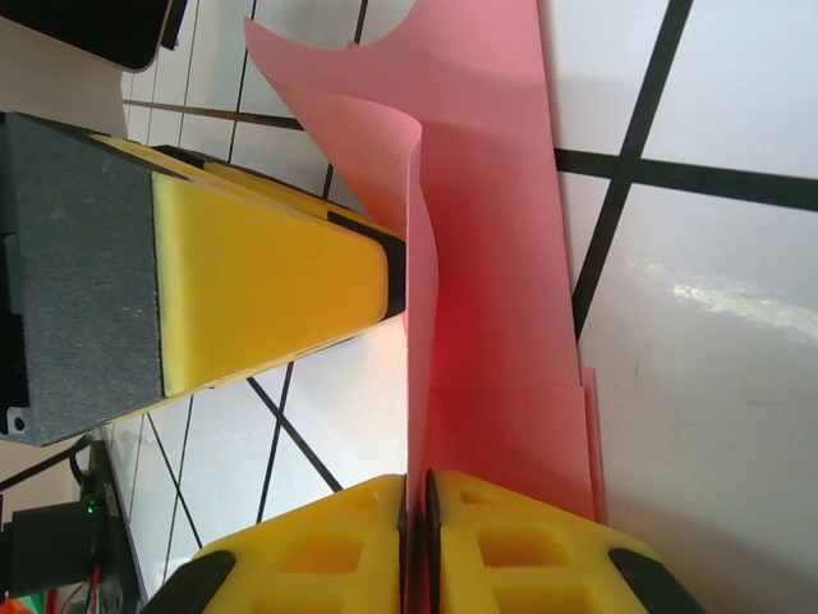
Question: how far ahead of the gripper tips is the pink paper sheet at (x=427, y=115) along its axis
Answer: about 6.0 centimeters

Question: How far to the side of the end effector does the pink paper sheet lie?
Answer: right 0.2 centimeters

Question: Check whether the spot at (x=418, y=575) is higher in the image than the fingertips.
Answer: no

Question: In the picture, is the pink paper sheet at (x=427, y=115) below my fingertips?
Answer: no

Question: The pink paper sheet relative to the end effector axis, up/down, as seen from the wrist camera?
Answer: up 6.1 centimeters

